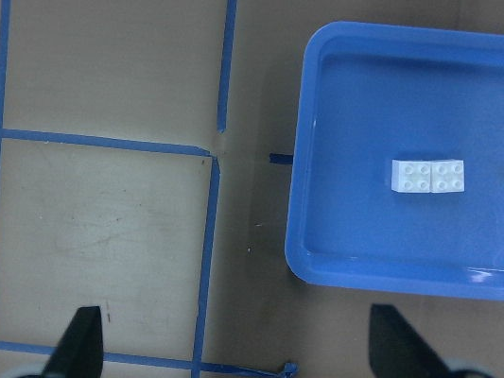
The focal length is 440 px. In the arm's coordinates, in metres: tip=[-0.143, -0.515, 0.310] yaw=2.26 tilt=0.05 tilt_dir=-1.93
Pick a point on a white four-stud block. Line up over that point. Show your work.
White four-stud block: pixel (438, 177)
Where the gripper would land: (223, 187)
Gap right in the image ≈ 0.218 m
Gap up in the image ≈ 0.012 m
Image right, in the arm's axes = (cos(yaw), sin(yaw)) = (cos(2.26), sin(2.26)) = (-0.636, 0.772)
Image up, in the arm's axes = (-sin(yaw), cos(yaw)) = (-0.772, -0.636)
Move = gap right · image right + gap up · image up = 0.218 · (-0.636, 0.772) + 0.012 · (-0.772, -0.636) = (-0.148, 0.161) m
Target = tip + move = (-0.143, -0.515) + (-0.148, 0.161) = (-0.291, -0.354) m
Distance to move = √((-0.148)² + 0.161²) = 0.219 m
Already lined up (within 0.02 m)? 0.219 ≥ 0.02, so no
